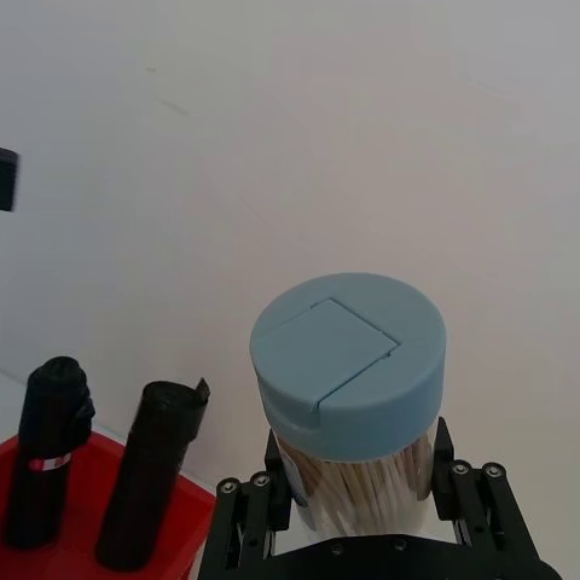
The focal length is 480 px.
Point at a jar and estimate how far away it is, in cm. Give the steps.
Position in the image: (347, 349)
Edges: (264, 409), (440, 400)
Apparent size = sqrt((440 - 264)^2 + (409 - 400)^2) = 176 px
Physical size ≈ 4.0 cm
Distance = focal length * physical size / apparent size = 480 * 4.0 / 176 = 10.9 cm
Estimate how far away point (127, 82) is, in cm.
42.4
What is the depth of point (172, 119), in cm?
42.2
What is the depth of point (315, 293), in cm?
11.6
